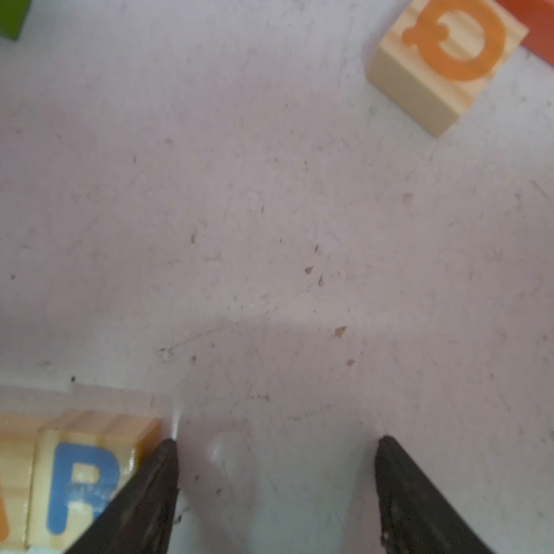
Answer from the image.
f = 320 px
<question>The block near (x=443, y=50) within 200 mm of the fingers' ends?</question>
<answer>yes</answer>
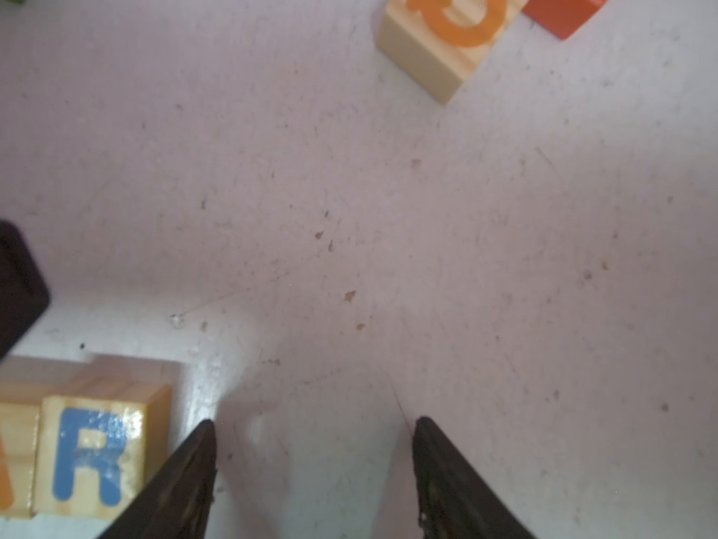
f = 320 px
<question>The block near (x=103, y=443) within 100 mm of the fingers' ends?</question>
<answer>yes</answer>
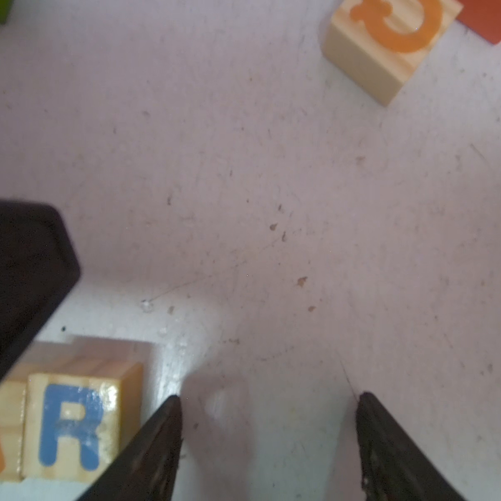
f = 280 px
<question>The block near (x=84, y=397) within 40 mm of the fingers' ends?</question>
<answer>no</answer>
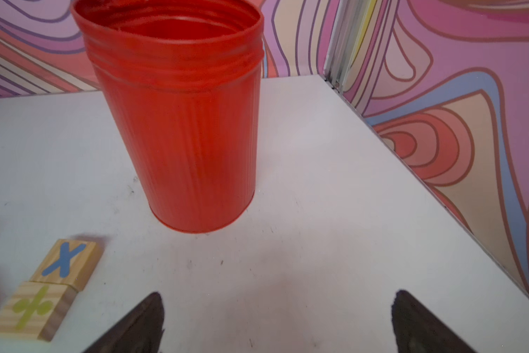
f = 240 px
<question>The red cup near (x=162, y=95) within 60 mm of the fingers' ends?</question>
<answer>no</answer>
